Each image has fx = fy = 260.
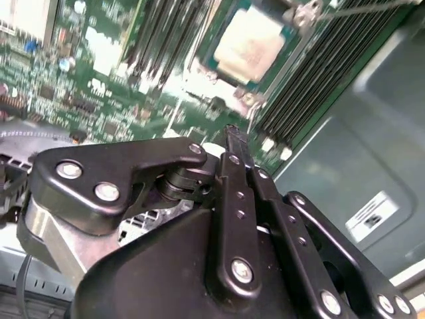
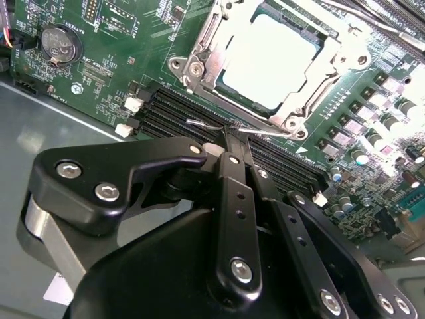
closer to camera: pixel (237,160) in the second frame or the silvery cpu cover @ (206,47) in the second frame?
pixel (237,160) in the second frame
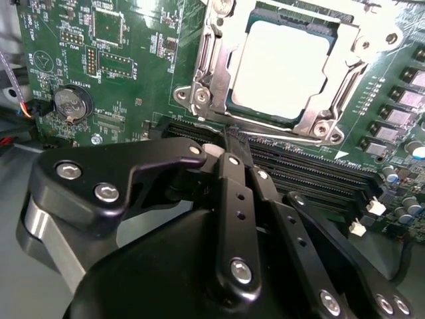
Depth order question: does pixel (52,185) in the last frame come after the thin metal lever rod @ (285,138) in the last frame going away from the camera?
no
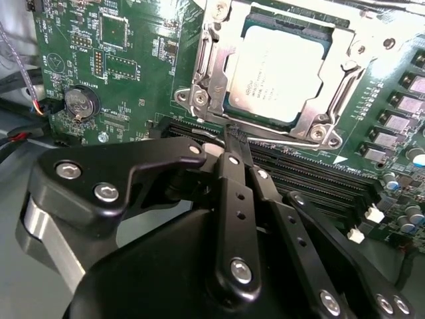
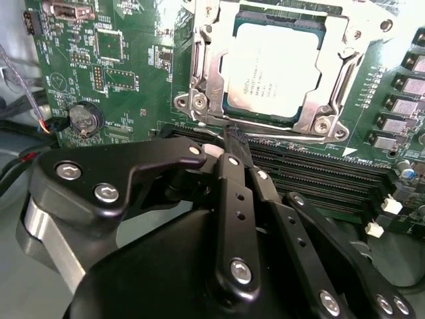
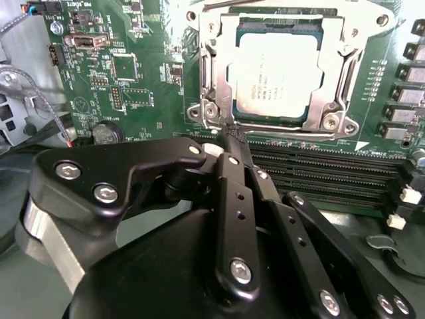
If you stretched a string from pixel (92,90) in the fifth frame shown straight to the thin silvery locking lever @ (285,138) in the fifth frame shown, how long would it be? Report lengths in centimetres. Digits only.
12.5
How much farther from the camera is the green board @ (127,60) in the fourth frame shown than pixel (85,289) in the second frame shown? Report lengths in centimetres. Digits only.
10.2
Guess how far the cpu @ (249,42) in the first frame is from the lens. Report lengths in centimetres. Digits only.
19.4
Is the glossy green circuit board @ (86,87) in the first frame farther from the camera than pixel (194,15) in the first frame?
yes
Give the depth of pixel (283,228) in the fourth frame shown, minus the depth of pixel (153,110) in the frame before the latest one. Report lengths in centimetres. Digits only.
-7.7
